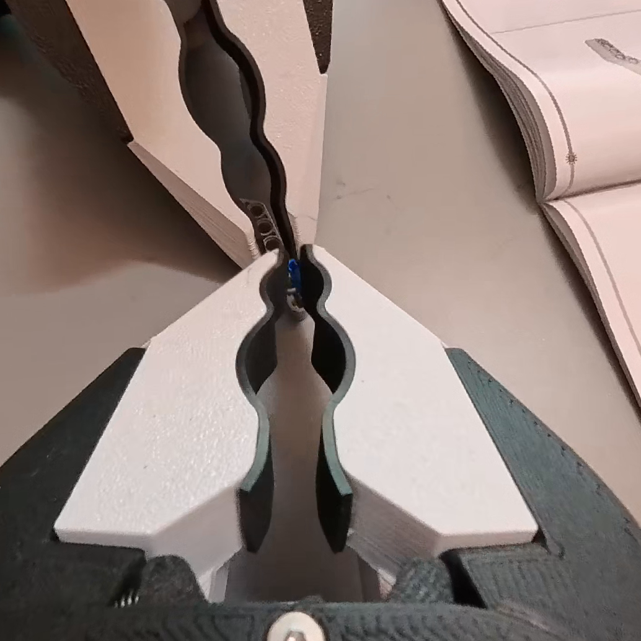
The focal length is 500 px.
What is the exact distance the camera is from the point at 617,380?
16.6 cm

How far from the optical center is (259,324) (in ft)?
0.33

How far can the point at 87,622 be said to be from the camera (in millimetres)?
52

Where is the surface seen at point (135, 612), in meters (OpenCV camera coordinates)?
(-0.019, 0.030, 0.053)

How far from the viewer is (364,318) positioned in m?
0.10

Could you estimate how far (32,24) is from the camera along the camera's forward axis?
12.5cm

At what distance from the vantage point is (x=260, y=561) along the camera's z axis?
0.14m

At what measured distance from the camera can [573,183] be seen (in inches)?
7.04

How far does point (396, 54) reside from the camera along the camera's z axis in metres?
0.22

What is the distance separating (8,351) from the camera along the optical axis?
0.549 feet
